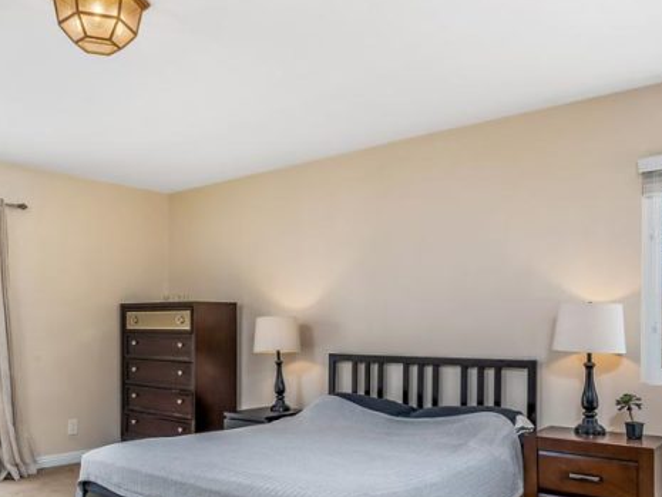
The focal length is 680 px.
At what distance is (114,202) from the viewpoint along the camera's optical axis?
6.23 meters

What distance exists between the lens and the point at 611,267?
3954 mm

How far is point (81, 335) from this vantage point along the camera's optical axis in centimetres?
583

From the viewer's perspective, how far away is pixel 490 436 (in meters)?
3.63

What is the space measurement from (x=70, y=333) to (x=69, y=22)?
3572 mm

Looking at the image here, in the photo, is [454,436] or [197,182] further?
[197,182]

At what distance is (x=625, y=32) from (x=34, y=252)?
4.51 meters

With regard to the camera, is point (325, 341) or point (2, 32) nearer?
point (2, 32)

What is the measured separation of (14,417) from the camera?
204 inches

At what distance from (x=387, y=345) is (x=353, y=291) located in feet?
1.69

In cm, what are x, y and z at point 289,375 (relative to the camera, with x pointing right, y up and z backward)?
(-34, -104, -543)

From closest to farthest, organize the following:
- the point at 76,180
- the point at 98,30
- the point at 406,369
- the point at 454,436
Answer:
1. the point at 98,30
2. the point at 454,436
3. the point at 406,369
4. the point at 76,180

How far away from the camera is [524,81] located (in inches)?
153

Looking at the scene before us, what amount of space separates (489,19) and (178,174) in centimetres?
342

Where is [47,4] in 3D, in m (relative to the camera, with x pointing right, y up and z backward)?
(-1.19, 1.00, -2.95)

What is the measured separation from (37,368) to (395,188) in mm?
3254

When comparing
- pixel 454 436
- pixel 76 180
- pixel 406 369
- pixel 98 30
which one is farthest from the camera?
pixel 76 180

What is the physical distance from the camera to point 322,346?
5.27m

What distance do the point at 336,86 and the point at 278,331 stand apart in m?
1.93

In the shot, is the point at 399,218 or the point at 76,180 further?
the point at 76,180

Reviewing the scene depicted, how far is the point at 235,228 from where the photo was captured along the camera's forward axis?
19.8 feet

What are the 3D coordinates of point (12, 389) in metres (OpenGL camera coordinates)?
(-2.53, -1.12, -5.18)

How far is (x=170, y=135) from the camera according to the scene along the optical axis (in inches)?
189
